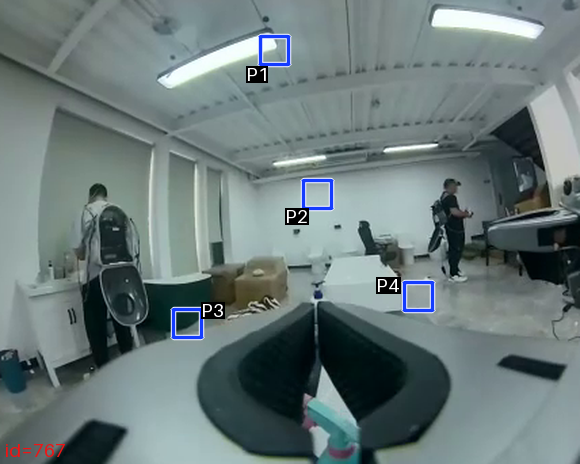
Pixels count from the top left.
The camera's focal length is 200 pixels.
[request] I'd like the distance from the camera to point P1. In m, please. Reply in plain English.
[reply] 1.54 metres or so.
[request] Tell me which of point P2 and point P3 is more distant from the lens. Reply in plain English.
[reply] My answer is point P2.
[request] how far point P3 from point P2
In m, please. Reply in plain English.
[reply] roughly 3.58 metres
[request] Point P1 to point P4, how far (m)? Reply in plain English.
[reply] Just about 3.53 metres.
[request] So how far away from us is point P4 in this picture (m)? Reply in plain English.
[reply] 2.58 metres, roughly.
